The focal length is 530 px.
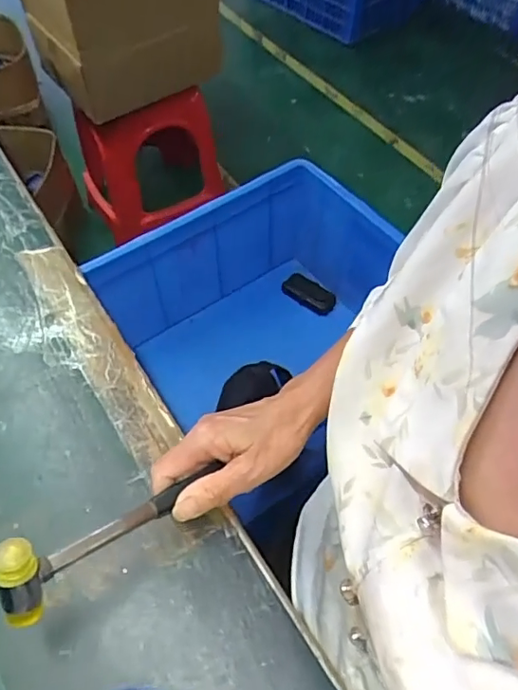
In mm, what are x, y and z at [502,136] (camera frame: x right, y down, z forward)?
(130, -111, 283)

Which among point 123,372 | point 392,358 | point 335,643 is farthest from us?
point 123,372

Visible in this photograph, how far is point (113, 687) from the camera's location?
1.203ft

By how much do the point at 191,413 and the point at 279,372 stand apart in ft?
0.558

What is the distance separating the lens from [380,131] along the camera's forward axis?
6.414 ft

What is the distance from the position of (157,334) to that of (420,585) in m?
0.738

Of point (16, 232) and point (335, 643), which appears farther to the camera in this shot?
point (16, 232)

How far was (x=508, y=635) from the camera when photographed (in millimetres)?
229

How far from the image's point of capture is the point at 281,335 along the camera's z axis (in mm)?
1013

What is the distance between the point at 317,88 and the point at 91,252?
3.683ft

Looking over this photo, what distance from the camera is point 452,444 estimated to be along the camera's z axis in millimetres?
253

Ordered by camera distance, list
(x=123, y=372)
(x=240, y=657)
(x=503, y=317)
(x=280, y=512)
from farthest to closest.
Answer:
(x=280, y=512)
(x=123, y=372)
(x=240, y=657)
(x=503, y=317)

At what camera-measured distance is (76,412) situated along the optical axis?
1.592 ft

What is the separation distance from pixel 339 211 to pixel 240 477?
0.650 metres

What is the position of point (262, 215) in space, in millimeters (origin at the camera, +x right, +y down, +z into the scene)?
(6, -227, 934)

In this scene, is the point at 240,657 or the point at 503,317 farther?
the point at 240,657

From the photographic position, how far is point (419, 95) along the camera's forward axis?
2.128 m

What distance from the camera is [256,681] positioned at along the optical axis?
37.2 cm

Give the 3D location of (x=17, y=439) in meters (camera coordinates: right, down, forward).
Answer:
(-0.211, 0.082, 0.464)

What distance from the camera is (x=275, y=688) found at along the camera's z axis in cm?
37.0

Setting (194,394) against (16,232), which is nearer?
(16,232)

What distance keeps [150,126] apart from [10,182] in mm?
716

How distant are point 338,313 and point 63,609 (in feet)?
2.425
